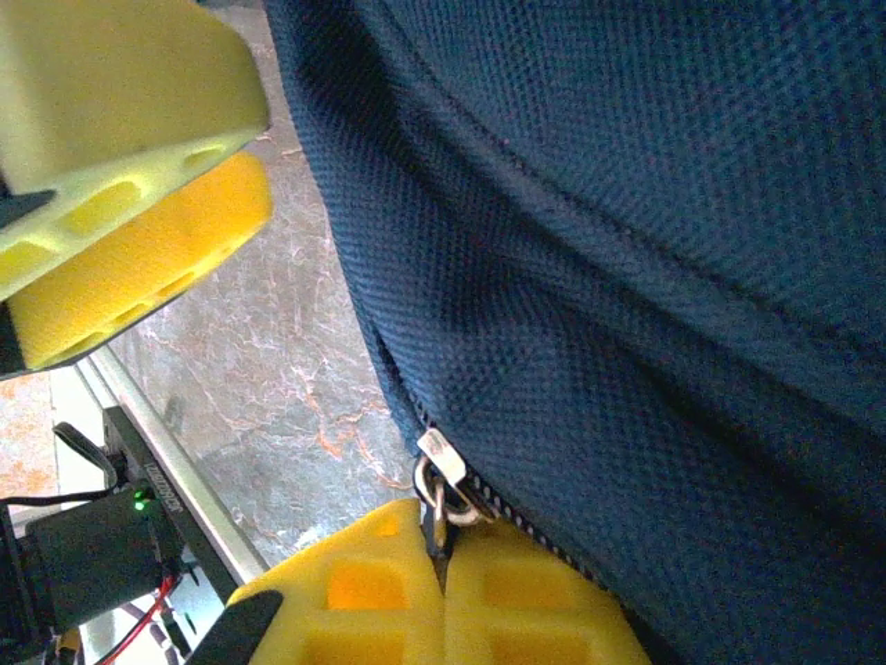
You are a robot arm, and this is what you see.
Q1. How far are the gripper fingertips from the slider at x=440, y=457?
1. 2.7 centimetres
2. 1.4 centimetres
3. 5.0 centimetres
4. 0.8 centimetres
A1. 1.

